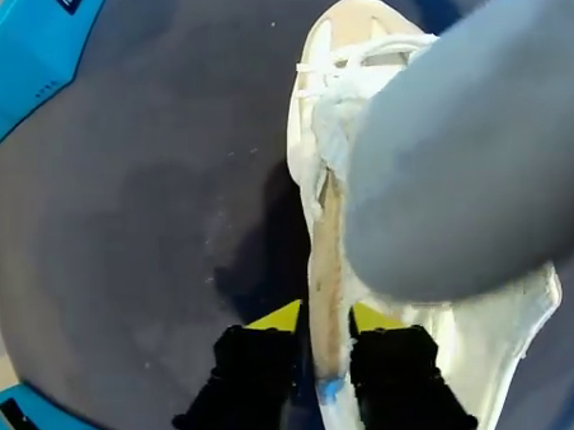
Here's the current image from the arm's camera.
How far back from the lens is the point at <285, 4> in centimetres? Around 18.3 cm
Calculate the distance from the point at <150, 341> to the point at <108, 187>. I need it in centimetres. Around 12.9 cm
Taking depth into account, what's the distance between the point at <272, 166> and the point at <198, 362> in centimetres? Around 15.4 cm
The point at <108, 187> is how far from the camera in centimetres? Around 19.1 cm
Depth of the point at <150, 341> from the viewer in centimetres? Around 17.9 cm
